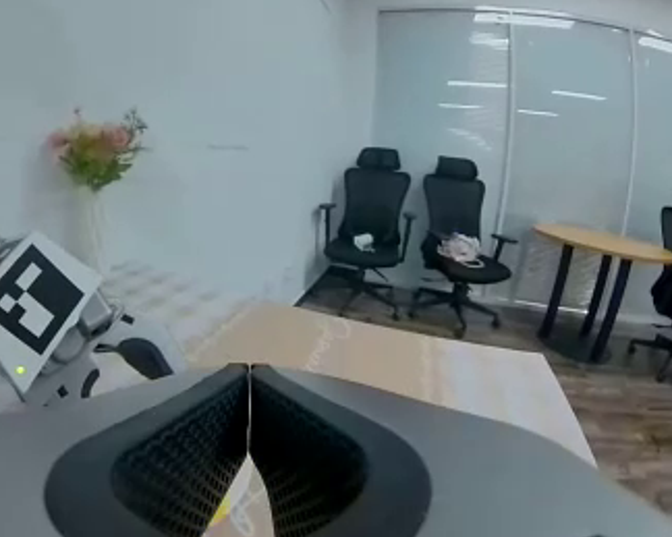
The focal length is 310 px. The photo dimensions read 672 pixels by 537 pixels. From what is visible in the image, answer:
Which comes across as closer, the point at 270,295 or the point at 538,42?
the point at 270,295

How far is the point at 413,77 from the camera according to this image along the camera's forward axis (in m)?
2.20

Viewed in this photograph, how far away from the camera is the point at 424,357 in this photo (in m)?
0.50

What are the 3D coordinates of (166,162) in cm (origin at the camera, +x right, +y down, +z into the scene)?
(-46.1, -28.4, 74.1)

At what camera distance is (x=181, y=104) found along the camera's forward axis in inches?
28.95

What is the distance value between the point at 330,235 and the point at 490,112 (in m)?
1.56

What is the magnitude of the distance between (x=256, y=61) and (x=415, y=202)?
1787mm

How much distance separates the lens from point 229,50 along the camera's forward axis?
873mm

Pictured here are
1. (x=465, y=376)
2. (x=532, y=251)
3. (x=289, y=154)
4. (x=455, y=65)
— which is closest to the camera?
(x=465, y=376)

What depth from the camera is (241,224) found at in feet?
4.03

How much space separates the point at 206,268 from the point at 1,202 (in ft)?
2.34

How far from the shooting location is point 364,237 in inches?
90.00

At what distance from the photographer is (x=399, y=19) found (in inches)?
80.73

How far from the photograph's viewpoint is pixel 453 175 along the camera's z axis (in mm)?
2246

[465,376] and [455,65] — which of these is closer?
[465,376]

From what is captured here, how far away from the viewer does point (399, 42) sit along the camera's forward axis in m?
2.12

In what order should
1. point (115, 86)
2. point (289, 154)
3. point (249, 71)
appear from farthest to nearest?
point (289, 154)
point (249, 71)
point (115, 86)

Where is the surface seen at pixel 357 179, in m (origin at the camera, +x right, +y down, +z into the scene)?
(0.182, -0.679, 2.377)

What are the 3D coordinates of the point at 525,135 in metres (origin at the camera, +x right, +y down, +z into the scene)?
(1.490, -0.934, 2.170)

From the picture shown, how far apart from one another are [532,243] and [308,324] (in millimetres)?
2469

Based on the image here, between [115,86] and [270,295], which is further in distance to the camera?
[270,295]

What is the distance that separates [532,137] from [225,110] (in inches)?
90.44

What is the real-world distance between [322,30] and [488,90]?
134.6 cm
